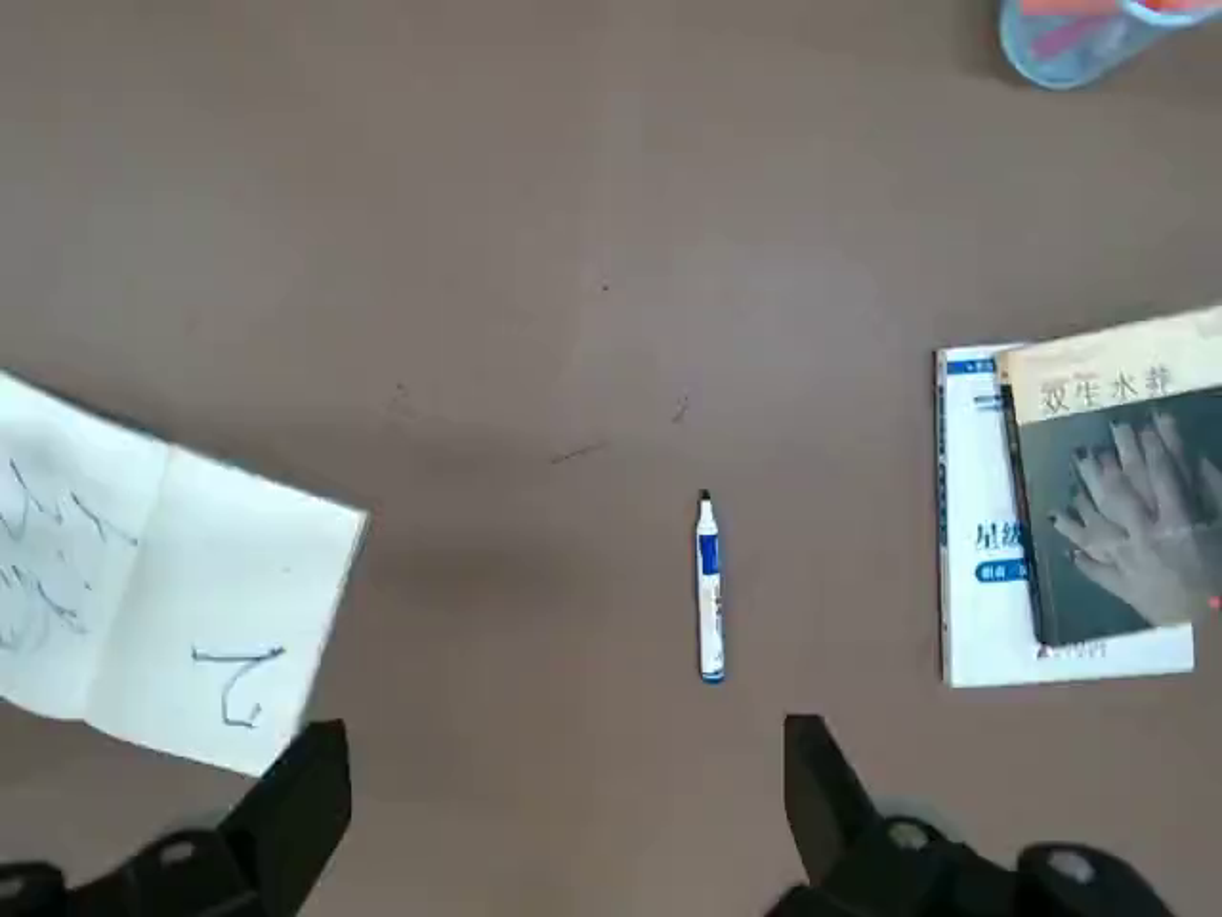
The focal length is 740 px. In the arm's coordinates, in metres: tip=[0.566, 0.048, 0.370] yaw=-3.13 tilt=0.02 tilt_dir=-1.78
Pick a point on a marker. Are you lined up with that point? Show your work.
Marker: pixel (707, 526)
Spot straight below the gripper: (600, 492)
Gap right in the image ≈ 0.074 m
Gap up in the image ≈ -0.023 m
Image right, in the arm's axes = (cos(yaw), sin(yaw)) = (cos(-3.13), sin(-3.13)) = (-1.000, -0.012)
Image up, in the arm's axes = (-sin(yaw), cos(yaw)) = (0.012, -1.000)
Move = gap right × image right + gap up × image up = 0.074 × (-1.000, -0.012) + (-0.023) × (0.012, -1.000) = (-0.074, 0.022) m
Goal = tip + move = (0.566, 0.048) + (-0.074, 0.022) = (0.492, 0.070) m
Distance to move = √((-0.074)² + 0.022²) = 0.077 m
Lined up (within 0.02 m)? 0.077 ≥ 0.02, so no
